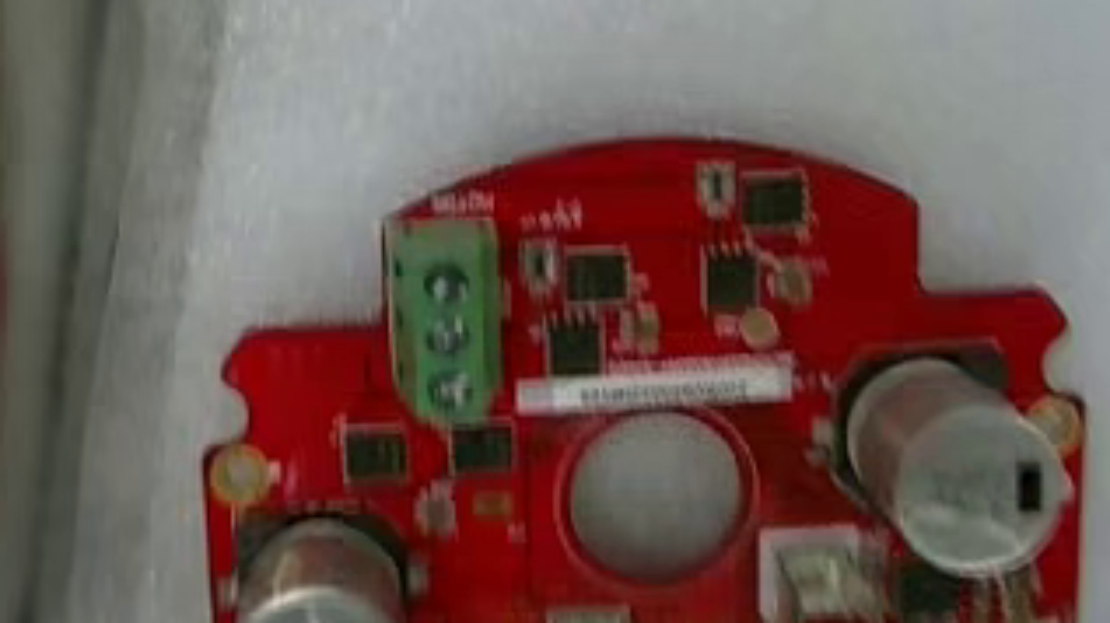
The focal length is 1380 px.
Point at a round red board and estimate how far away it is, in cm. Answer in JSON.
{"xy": [688, 348], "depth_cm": 13.8}
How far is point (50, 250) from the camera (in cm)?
12.6
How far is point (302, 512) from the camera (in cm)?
13.7
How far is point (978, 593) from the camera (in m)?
0.145
